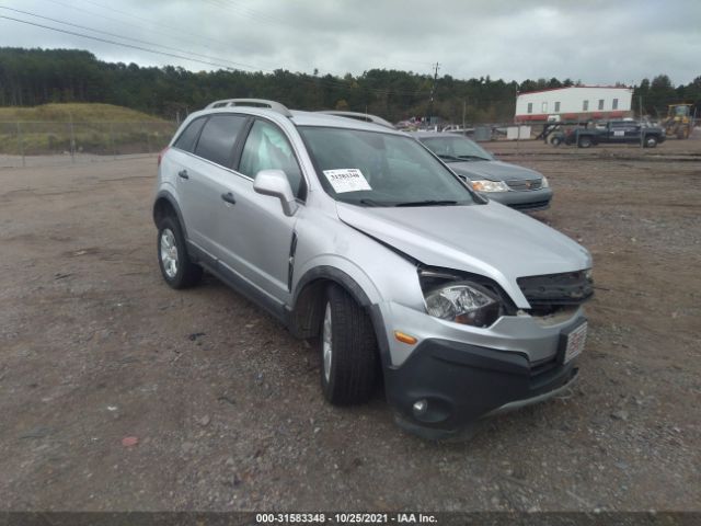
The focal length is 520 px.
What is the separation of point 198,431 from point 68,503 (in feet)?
2.34

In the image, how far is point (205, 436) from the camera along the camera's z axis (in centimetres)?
284

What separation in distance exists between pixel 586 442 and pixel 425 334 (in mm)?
1233

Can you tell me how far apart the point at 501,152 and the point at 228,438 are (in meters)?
29.0

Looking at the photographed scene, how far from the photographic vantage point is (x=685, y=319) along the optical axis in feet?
14.9

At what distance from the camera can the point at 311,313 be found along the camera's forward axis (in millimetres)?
3252

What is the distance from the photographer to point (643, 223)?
8.60m

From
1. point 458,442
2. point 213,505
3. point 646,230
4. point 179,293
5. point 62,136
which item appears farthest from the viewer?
point 62,136

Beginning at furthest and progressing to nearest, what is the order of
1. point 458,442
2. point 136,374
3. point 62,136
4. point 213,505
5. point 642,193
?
point 62,136, point 642,193, point 136,374, point 458,442, point 213,505

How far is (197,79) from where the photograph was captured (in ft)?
216

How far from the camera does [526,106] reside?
7481cm

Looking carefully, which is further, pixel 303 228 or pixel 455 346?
pixel 303 228

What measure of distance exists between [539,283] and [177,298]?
3.50 metres

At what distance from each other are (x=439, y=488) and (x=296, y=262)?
1501mm

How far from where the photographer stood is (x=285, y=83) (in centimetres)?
6312

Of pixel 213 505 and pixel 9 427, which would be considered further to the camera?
pixel 9 427

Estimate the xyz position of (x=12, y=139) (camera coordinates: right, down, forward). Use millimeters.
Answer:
(-20679, -7541, 31766)

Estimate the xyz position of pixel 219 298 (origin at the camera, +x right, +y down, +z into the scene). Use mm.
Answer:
(-1244, 338, 4934)

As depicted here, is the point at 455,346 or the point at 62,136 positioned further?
the point at 62,136

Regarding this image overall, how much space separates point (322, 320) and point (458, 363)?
1.12 m

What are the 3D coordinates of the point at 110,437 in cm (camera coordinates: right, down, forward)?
(-130, 94, 281)

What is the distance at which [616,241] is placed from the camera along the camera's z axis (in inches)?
292

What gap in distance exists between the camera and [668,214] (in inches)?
365
